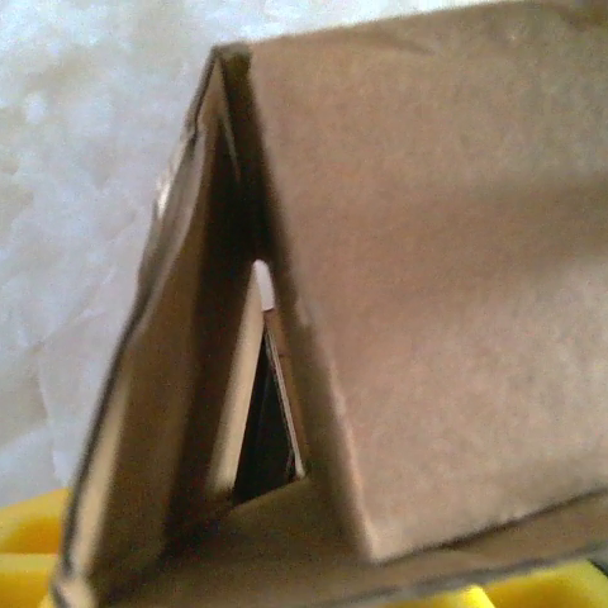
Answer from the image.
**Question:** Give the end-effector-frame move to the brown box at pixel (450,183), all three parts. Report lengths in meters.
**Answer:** 0.016 m right, 0.062 m up, 0.024 m back.

